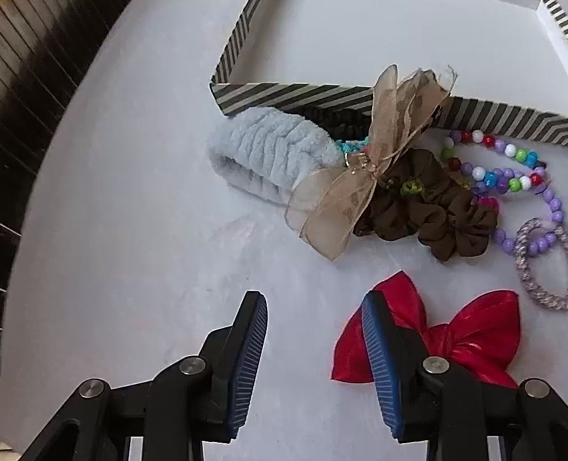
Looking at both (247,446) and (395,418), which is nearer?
(395,418)

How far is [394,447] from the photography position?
0.158 m

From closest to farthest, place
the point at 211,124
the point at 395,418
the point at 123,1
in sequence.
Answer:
the point at 395,418 < the point at 211,124 < the point at 123,1

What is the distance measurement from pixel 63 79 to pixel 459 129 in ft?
1.691

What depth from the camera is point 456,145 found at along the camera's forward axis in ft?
0.710

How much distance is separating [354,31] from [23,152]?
428 mm

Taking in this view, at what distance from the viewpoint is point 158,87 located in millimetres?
289

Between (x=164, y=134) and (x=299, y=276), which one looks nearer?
(x=299, y=276)

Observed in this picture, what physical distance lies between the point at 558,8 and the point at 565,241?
27.7 centimetres

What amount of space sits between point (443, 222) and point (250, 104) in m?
0.157

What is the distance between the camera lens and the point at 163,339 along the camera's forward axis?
0.203 m

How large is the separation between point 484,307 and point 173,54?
345 millimetres

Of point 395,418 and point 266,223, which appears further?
point 266,223

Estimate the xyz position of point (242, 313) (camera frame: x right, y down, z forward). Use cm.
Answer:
(-1.3, 2.6, 10.5)

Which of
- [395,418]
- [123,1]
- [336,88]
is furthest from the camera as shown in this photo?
[123,1]

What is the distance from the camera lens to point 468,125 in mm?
210

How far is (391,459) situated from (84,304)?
22.9 cm

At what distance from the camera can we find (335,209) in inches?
7.14

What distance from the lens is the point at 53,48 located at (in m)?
0.361

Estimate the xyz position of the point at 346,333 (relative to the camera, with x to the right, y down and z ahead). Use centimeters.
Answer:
(3.3, 5.6, 18.0)

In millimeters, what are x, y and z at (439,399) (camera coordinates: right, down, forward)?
(35, 40, 66)

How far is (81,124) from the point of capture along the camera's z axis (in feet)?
0.954

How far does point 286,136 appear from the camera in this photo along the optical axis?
0.664ft
